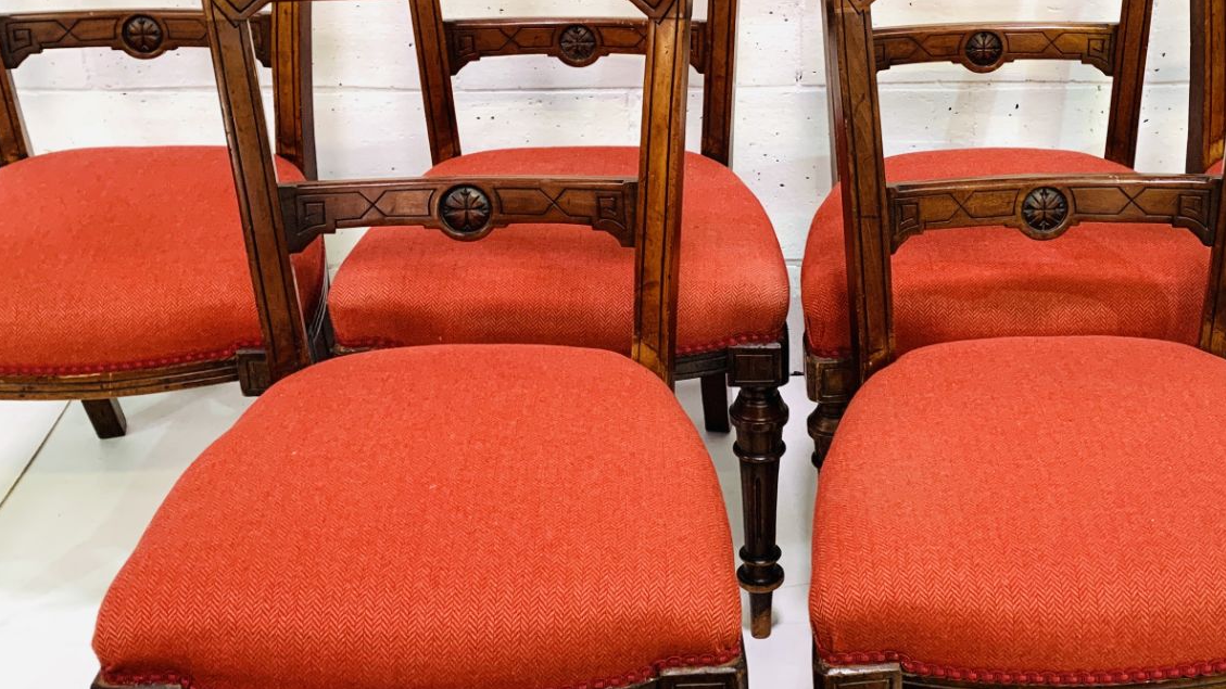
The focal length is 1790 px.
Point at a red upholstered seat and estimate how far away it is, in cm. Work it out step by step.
Position in the image: (434, 540)
Endpoints: (109, 597), (722, 502)
Size in pixels = sqrt((722 - 109)^2 + (597 - 502)^2) = 620 px
Real size ≈ 44.6 cm
Depth = focal length * real size / size in pixels = 1790 * 44.6 / 620 = 128.8 cm
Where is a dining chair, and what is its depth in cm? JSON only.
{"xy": [434, 466], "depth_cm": 135.2}
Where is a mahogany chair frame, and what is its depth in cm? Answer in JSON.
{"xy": [476, 206], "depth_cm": 151.2}
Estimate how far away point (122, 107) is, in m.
2.152
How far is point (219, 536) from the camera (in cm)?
129.3
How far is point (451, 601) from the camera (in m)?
1.246
